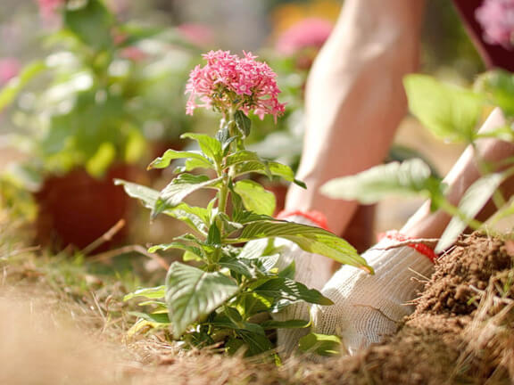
Tell me how long the blurred green leaf at (383, 183) is, end to end.

102 millimeters

Out of the blurred green leaf at (383, 183) and the white gardening glove at (305, 275), which is closer in?

the blurred green leaf

What is the length of the glove cuff at (412, 245) at its widest or tallest, whichever is longer?

72 millimeters

Let me know the length of the green leaf at (306, 240).

144 millimeters

distance camera the green leaf at (306, 240)

863 millimeters

Quick check: the plant in soil at (229, 222) wider than 350 millimeters? (Y/N)

N

